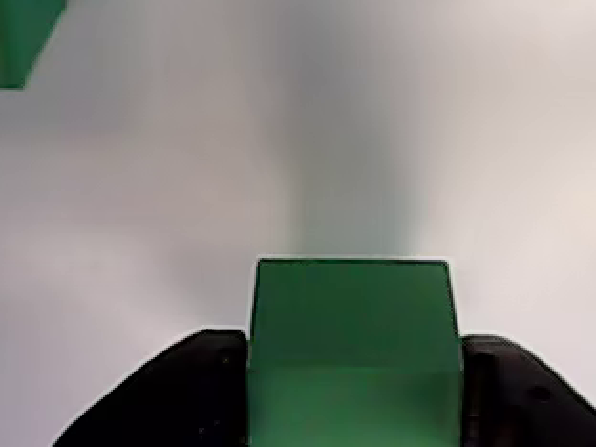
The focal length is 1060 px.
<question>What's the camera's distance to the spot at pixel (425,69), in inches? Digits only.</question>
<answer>4.6</answer>
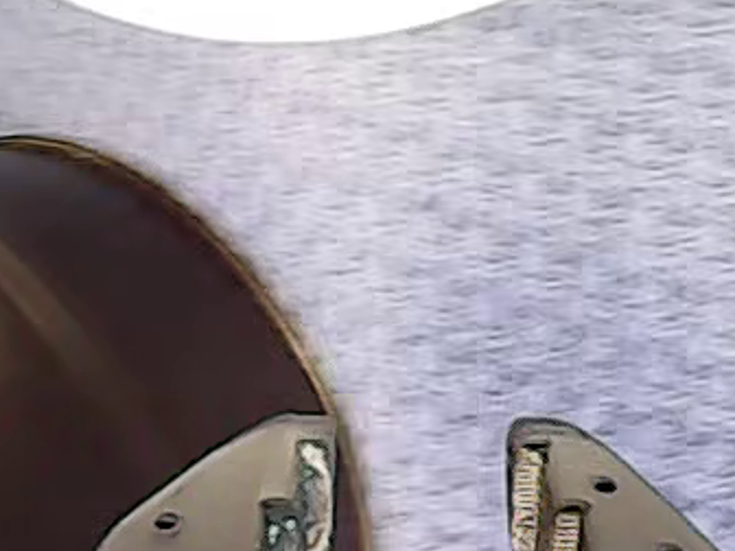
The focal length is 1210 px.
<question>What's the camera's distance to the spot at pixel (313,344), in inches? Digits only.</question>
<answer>8.8</answer>
